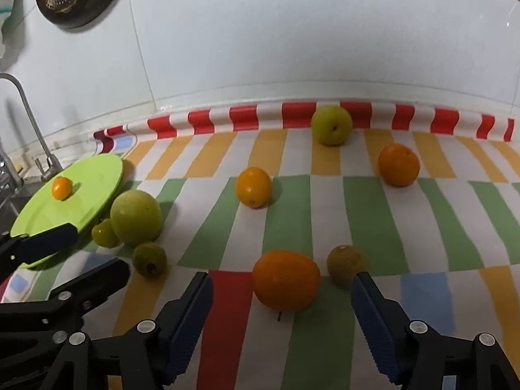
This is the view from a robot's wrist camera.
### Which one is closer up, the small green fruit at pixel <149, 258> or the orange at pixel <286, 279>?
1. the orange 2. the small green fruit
1

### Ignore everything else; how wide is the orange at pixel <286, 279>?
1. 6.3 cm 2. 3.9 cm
2

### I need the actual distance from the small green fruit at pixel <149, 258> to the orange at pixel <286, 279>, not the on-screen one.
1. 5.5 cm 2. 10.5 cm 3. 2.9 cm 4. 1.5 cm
2

